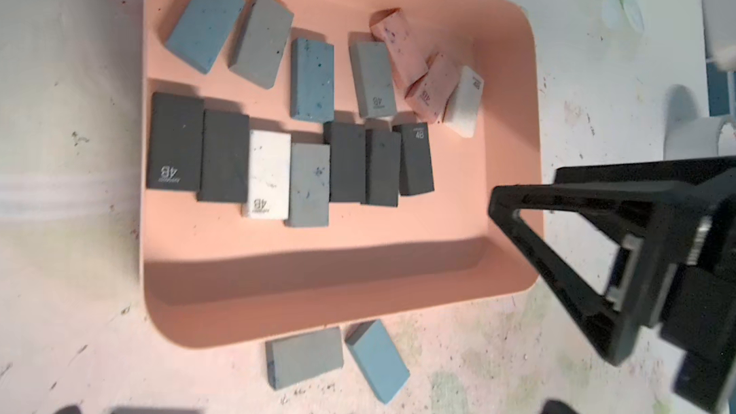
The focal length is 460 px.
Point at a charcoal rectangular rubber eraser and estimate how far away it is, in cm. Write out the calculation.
Location: (178, 111)
Opposite edges: (149, 139), (201, 143)
Size in the image = √((201 - 149)² + (143 - 139)²) = 52 px
True size ≈ 2.4 cm
Distance from the camera = focal length × true size / size in the image = 460 × 2.4 / 52 = 21.2 cm
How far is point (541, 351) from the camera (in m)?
0.375
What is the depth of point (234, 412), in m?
0.240
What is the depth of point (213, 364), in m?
0.236
